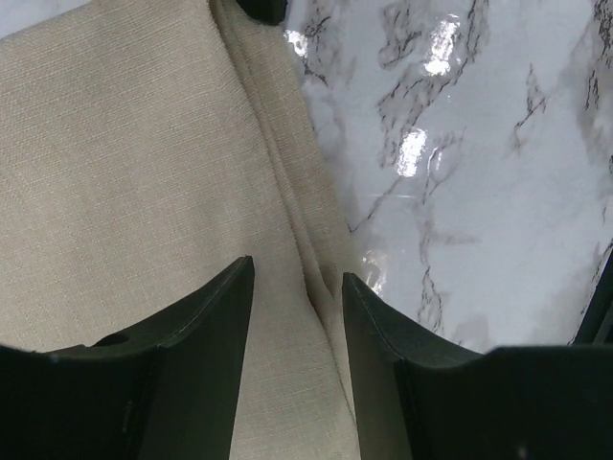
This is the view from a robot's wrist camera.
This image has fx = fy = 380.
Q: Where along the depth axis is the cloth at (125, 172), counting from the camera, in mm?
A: 160 millimetres
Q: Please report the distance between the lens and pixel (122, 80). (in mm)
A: 154 millimetres
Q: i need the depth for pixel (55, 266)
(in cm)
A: 16.7 centimetres
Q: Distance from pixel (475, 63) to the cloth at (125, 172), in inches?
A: 6.1 inches
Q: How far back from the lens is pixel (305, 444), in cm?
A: 18.7 centimetres
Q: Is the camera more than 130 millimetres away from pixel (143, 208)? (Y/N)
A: Y
